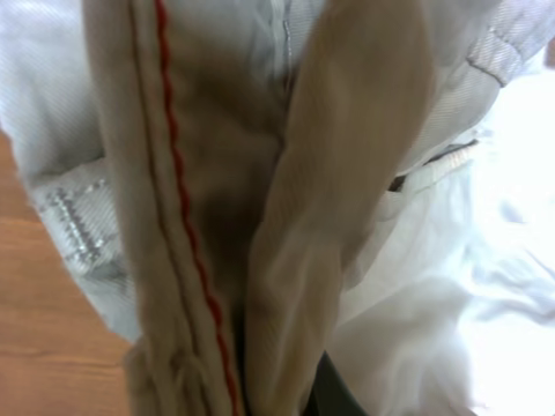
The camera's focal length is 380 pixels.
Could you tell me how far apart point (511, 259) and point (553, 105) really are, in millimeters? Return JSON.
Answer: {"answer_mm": 123}
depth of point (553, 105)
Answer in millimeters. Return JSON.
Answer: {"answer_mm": 295}
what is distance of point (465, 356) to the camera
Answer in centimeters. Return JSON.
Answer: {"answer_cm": 29.7}
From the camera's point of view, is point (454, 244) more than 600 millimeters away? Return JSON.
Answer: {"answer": false}
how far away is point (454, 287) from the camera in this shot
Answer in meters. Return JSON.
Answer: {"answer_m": 0.298}
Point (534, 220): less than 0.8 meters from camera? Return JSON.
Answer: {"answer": true}
